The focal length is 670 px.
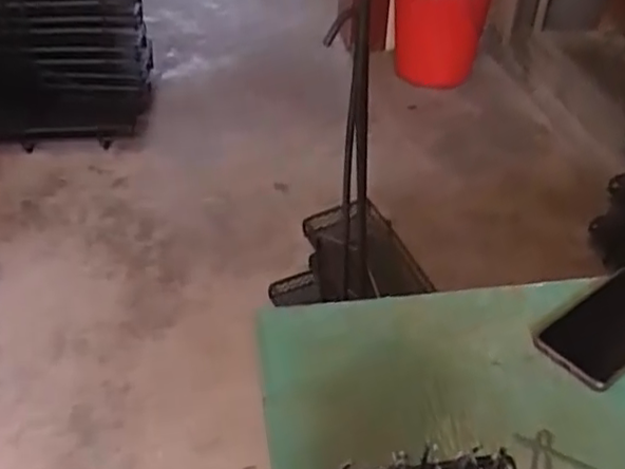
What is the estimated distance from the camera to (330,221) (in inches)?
54.41

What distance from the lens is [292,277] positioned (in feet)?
4.951

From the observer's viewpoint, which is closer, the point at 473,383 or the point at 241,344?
the point at 473,383

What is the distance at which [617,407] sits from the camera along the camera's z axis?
0.572m

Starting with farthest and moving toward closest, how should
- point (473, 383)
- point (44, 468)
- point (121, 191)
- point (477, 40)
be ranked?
point (477, 40) > point (121, 191) > point (44, 468) > point (473, 383)

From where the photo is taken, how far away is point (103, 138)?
2045 millimetres

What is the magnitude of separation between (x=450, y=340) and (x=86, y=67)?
1.746 metres

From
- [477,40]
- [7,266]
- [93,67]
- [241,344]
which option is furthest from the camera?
[477,40]

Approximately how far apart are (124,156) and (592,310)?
61.44 inches

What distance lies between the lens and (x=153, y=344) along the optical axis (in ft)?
4.667

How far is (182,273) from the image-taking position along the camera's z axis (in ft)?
5.266

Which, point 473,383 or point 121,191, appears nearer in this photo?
point 473,383

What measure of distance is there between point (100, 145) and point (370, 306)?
158.2 cm

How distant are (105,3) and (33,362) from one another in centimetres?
109.4

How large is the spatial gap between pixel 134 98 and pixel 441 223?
110.7 cm

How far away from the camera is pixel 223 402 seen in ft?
4.298

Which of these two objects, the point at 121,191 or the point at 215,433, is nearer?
the point at 215,433

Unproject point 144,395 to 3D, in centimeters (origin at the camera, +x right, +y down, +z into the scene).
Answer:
(-33.1, 31.7, 132.4)

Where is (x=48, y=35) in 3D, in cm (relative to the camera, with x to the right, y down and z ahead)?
(-75.4, -56.7, 192.3)

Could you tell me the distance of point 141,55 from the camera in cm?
210.9

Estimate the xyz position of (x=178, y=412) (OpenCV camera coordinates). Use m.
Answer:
(-0.259, 0.345, 1.306)

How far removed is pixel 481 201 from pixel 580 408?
134.7 centimetres

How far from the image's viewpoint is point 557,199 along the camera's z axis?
1.959 m
